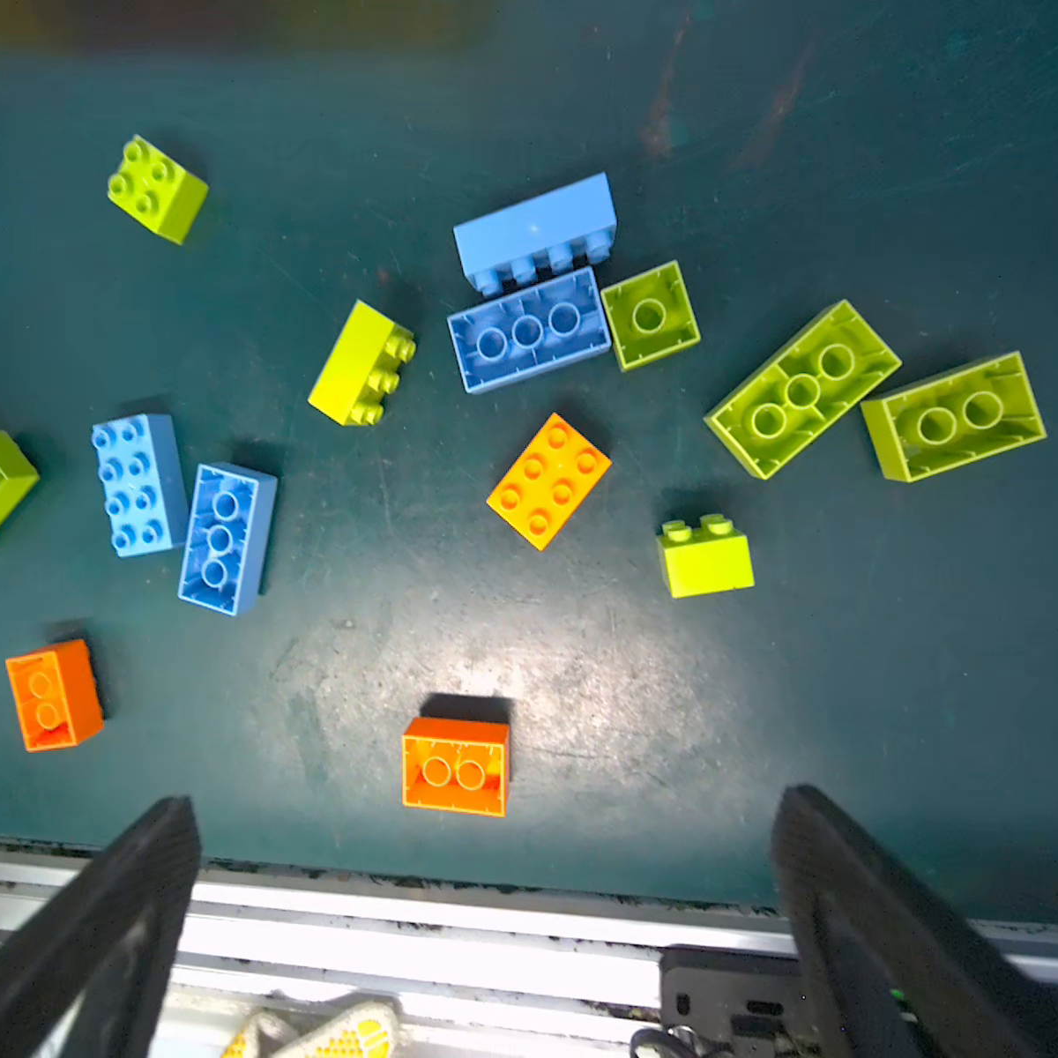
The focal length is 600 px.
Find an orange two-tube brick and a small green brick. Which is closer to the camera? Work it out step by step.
Orange two-tube brick: pixel (451, 751), depth ~ 27.8 cm
Small green brick: pixel (957, 416), depth ~ 22.6 cm
Comparison: 22.6 < 27.8
Answer: small green brick
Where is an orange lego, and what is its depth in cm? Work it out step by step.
Pixel: (562, 465)
Edge pixels: (513, 526), (583, 437)
Apparent size = sqrt((583 - 513)**2 + (526 - 437)**2) = 113 px
Real size ~ 4.7 cm
Distance from the camera = focal length * real size / apparent size = 600 * 4.7 / 113 = 25.0 cm
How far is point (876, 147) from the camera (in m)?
0.242
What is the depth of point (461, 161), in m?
0.275
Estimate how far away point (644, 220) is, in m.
0.262
